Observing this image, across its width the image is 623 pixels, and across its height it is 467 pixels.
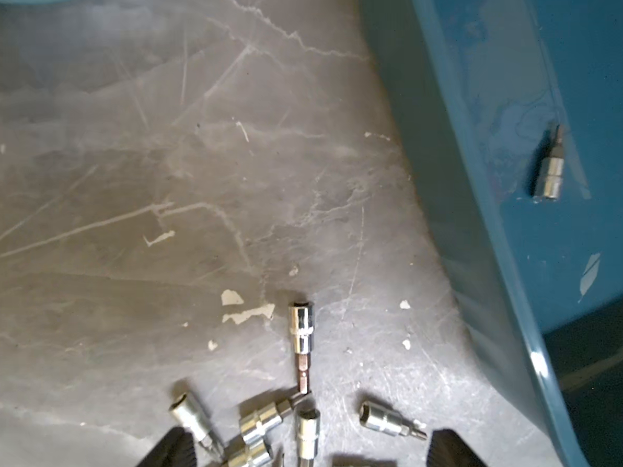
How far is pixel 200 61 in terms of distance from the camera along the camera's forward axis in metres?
0.154

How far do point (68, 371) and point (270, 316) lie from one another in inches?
3.50

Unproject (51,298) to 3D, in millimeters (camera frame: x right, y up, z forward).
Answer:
(-111, -26, 146)

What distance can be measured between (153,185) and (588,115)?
210 mm

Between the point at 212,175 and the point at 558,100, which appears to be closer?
the point at 212,175

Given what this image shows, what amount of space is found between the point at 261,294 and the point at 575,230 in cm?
15.8

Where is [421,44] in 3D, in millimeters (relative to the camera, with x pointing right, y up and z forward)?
(31, 50, 102)

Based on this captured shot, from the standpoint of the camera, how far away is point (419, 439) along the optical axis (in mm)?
165

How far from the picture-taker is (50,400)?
0.478ft

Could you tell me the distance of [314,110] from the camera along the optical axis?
0.161m

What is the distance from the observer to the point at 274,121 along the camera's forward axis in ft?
0.519

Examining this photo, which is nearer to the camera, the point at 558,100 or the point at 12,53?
the point at 12,53

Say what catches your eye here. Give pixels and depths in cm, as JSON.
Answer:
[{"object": "scuffed grey marble-look desktop", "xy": [72, 271], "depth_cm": 14.7}]

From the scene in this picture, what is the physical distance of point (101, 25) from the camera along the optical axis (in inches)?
5.84

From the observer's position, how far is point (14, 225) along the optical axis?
14.4 centimetres

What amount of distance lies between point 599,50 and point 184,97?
199mm

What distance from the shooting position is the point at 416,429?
0.542ft
